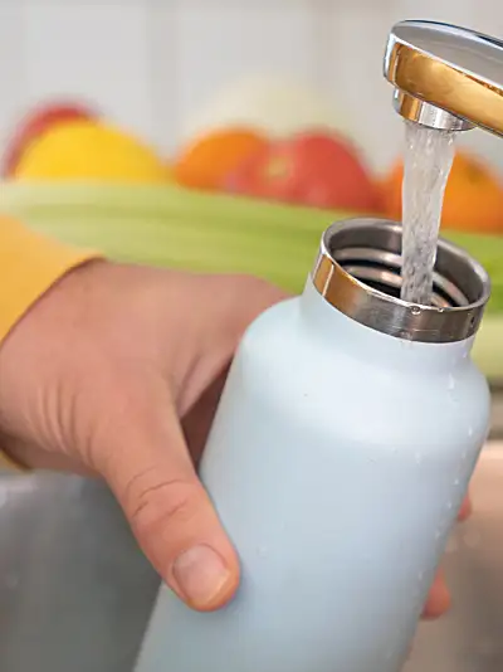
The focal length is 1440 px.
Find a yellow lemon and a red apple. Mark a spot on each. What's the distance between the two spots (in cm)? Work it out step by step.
Yellow lemon: at (91, 156), depth ≈ 77.3 cm
Red apple: at (308, 174), depth ≈ 73.4 cm
Offset in the image plane ≈ 11.6 cm
Depth offset = 77.3 - 73.4 = 3.9 cm
Distance = sqrt(offset in the image plane^2 + depth offset^2) = sqrt(11.6^2 + 3.9^2) = 12.2 cm
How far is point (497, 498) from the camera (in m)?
0.579
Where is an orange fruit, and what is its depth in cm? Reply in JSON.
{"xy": [216, 156], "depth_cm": 79.0}
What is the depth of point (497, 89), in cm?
41.3
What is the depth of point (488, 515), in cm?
57.6
